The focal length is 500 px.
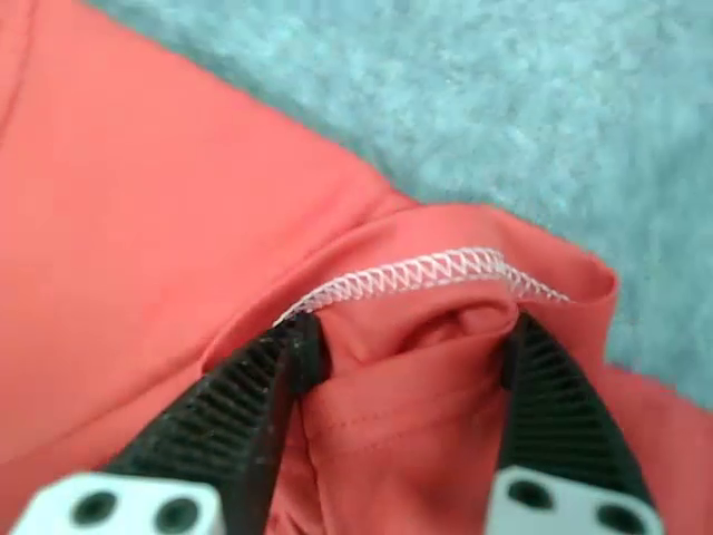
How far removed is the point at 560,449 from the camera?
8.4 centimetres

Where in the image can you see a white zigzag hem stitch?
(412, 273)

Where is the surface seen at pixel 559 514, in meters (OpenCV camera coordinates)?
(0.030, 0.036, 0.072)

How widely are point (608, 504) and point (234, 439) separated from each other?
0.060 m

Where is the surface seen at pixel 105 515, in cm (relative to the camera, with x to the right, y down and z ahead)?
(-3.5, 3.7, 7.3)

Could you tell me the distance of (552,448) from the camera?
8.4 centimetres

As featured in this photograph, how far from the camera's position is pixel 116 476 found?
0.261 ft

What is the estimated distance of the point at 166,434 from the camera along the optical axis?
90 mm

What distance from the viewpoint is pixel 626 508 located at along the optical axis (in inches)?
2.85

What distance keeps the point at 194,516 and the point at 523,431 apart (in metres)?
0.055

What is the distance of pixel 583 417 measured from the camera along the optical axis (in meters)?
0.089

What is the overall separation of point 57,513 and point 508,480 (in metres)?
0.066

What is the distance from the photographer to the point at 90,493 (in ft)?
0.244

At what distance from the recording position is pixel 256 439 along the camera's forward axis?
3.61 inches
